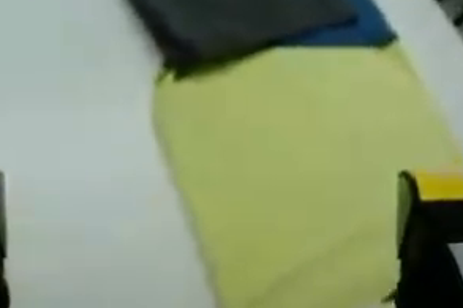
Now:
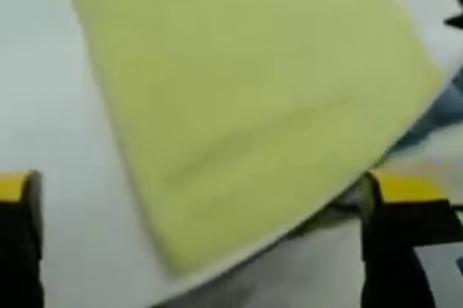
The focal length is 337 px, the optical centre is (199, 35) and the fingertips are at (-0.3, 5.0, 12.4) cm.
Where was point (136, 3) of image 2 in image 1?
[222, 168]
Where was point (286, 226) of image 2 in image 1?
out of view
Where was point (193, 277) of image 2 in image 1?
out of view
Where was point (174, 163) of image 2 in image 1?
[256, 294]
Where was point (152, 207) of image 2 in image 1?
out of view
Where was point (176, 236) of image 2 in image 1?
out of view
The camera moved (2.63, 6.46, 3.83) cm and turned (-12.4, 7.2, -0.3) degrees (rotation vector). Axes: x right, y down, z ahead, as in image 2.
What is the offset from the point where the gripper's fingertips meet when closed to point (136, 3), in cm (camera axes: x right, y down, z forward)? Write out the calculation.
Same point in image 1: (222, 168)
Lens distortion: too large to triangulate
Estimated depth ≈ 21.1 cm
Right of the camera = (x - centre x) × depth / focal length = (136 - 199) × 21.1 / 337 = -3.9 cm
Down from the camera = (y - centre y) × depth / focal length = (3 - 35) × 21.1 / 337 = -2.0 cm
From the fingertips = (right, down, depth) - fingertips = (-3.9, -2.0, 21.1) - (-0.3, 5.0, 12.4) = (-3.6, -7.0, 8.7) cm
Is that point where the fingertips would close? no
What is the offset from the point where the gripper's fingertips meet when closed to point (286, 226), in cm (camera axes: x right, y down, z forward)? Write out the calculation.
Same point in image 1: out of view, so can't triangulate
Estimated depth ≈ 17.5 cm
Right of the camera ≈ 5.3 cm
Down from the camera ≈ 11.5 cm
From the fingertips = (right, down, depth) - fingertips = (5.3, 11.5, 17.5) - (-0.3, 5.0, 12.4) = (5.6, 6.5, 5.1) cm
Is that point where the fingertips would close? no
